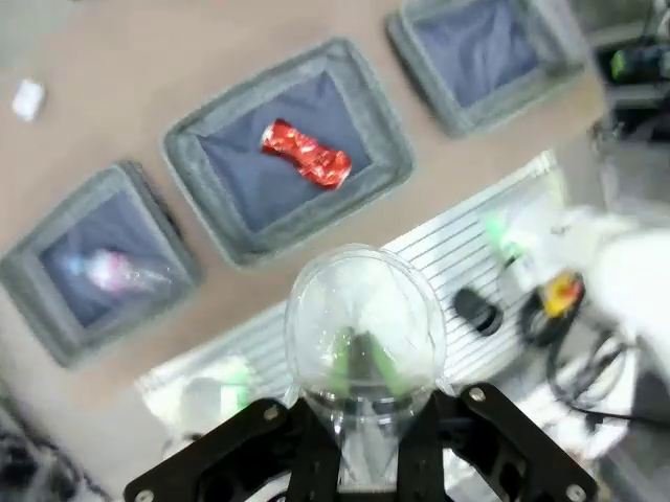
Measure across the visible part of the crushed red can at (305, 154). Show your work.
Physical span ≈ 12.4 cm
Opposite edges: (264, 132), (345, 176)
Span in pixels = √((345 − 264)² + (176 − 132)²) = 92 px
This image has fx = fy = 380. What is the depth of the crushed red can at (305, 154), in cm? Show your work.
Distance = focal length × physical span ÷ span in pixels = 380 × 12.4 ÷ 92 = 51.2 cm
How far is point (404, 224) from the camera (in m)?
0.594
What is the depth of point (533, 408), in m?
0.820
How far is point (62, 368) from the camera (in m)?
0.460
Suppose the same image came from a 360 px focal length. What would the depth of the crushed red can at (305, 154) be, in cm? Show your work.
Distance = focal length × physical span ÷ span in pixels = 360 × 12.4 ÷ 92 = 48.5 cm
